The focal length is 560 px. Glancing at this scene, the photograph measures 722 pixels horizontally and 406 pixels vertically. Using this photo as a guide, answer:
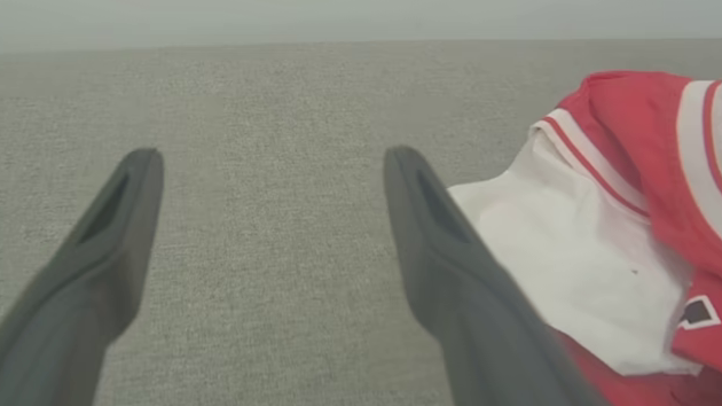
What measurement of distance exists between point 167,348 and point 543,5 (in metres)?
0.591

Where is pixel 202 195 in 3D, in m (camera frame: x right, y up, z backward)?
(-0.082, 0.004, -0.285)

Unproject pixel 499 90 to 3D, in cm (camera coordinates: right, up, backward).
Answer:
(9.7, 8.0, -40.3)

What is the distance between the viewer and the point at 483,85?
15.95 inches

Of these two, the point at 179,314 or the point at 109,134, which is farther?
the point at 109,134

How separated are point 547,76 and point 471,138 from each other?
0.386 feet

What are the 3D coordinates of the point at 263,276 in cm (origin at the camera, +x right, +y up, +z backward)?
(-4.4, -3.3, -25.6)

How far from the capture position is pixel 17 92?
0.335 m

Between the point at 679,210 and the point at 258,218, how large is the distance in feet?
0.594

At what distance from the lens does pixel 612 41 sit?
0.497 m

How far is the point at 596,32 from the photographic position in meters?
0.702

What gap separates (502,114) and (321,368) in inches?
8.70

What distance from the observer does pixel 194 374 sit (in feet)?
0.722

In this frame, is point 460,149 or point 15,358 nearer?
point 15,358

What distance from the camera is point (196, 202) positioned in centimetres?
28.1

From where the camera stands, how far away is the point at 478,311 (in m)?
0.075

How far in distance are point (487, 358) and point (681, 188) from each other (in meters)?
0.205

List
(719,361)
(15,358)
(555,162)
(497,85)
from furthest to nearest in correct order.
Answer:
(497,85) > (555,162) > (719,361) > (15,358)

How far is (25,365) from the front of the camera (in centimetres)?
6.3

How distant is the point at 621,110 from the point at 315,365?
0.176 m

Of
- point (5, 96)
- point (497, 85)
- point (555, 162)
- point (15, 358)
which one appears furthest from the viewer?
point (497, 85)

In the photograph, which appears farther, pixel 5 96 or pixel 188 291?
pixel 5 96

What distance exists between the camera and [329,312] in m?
0.249
